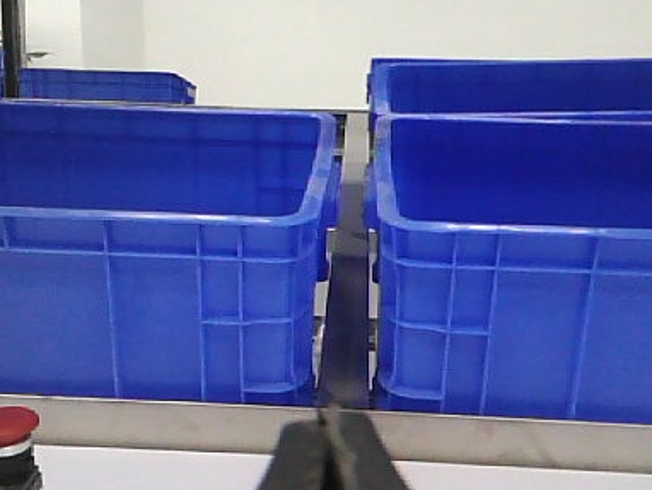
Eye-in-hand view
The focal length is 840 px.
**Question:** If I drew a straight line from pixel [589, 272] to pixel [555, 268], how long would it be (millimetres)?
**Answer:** 22 mm.

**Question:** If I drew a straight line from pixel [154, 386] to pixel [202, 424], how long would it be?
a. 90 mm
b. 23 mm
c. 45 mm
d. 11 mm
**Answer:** c

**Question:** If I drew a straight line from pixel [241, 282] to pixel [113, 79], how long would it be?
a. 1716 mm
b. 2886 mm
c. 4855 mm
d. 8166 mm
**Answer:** a

